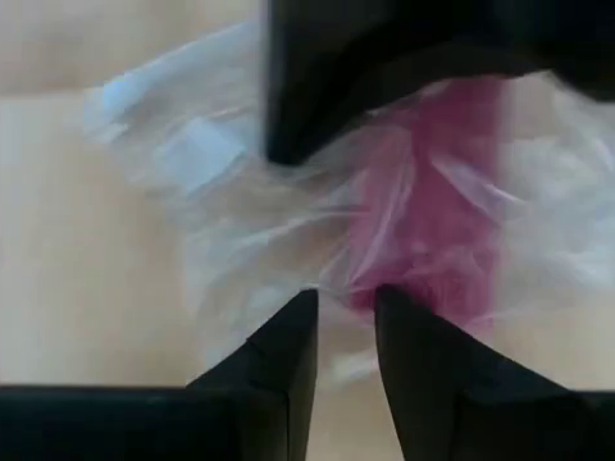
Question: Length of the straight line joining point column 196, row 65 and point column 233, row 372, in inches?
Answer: 4.8

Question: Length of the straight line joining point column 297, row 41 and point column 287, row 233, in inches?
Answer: 2.4

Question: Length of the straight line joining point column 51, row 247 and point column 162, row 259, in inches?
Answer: 1.3

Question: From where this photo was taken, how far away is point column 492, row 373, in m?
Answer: 0.060

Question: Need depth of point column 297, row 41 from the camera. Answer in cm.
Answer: 9.5

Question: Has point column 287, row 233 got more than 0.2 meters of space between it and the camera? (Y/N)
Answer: N.

